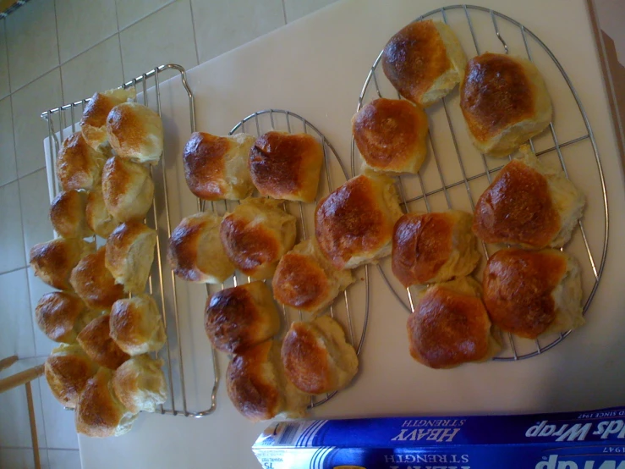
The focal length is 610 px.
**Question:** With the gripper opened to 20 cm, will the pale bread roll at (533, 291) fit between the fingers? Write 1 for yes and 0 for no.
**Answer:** 1

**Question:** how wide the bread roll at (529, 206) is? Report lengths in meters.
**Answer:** 0.079 m

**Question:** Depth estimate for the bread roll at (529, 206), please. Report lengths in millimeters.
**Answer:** 461 mm

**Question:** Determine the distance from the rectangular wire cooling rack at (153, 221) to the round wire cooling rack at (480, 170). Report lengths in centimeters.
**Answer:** 41.2 cm

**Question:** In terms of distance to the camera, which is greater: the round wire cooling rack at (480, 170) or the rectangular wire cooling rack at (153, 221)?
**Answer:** the rectangular wire cooling rack

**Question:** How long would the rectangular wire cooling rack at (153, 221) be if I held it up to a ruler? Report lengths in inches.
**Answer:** 16.2 in

